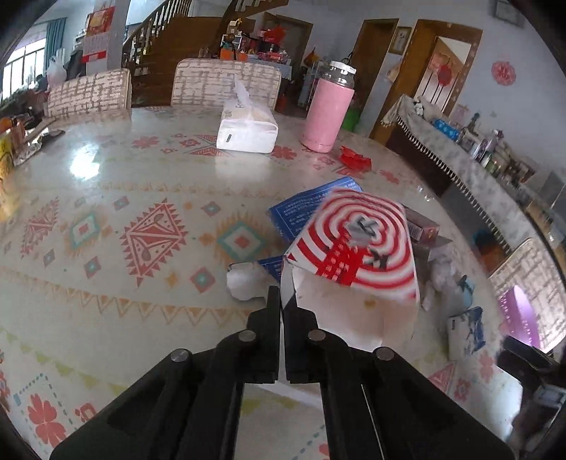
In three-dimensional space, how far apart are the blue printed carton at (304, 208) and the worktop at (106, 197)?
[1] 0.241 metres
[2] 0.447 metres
1
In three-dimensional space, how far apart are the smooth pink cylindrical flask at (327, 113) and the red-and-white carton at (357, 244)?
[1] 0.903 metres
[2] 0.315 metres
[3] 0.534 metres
2
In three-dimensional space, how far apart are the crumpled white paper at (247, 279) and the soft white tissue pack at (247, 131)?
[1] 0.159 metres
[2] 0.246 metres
2
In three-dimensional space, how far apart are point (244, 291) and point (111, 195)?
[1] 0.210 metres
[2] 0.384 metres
1
